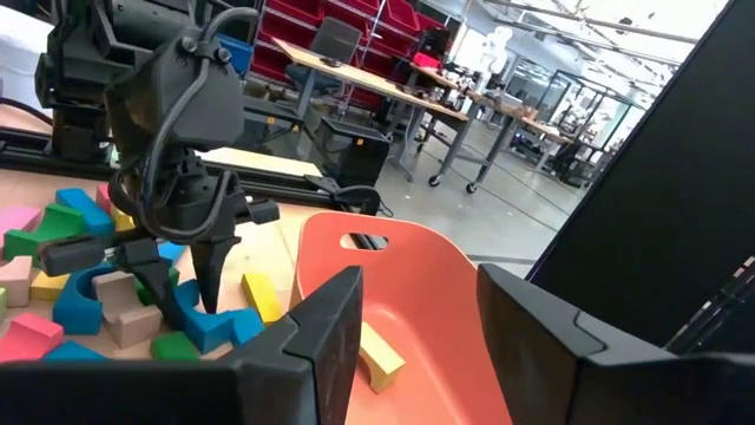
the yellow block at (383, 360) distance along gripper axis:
19 centimetres
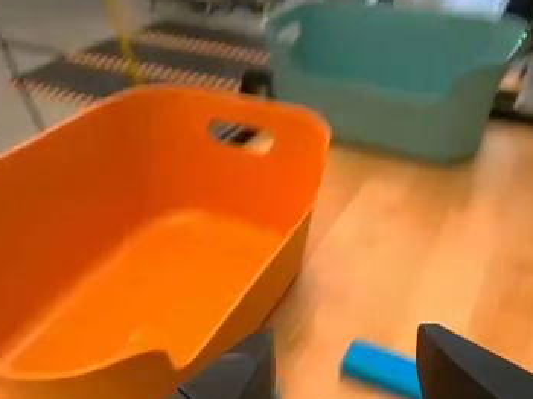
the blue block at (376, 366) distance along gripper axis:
19 centimetres
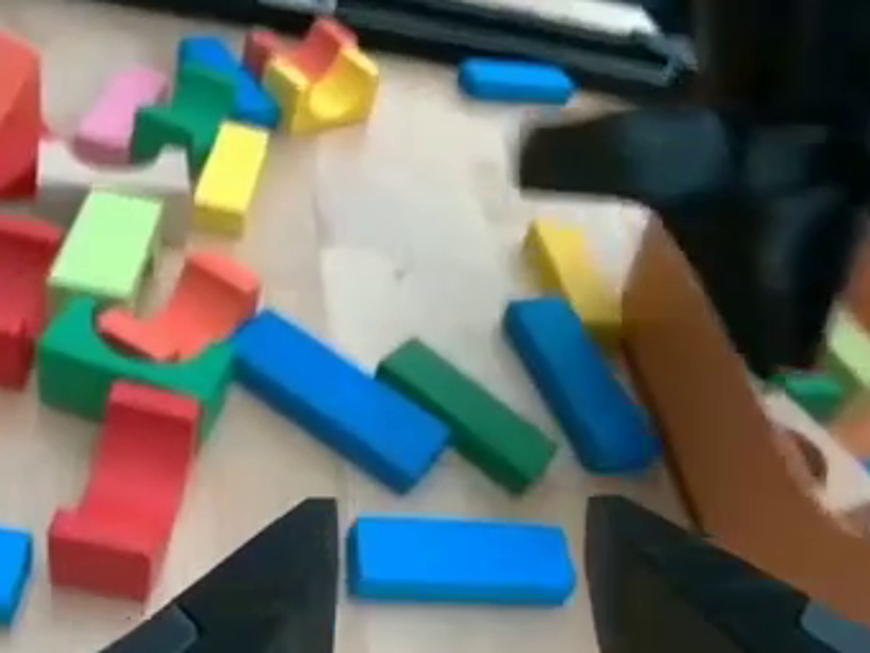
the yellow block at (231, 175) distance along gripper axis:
29 centimetres
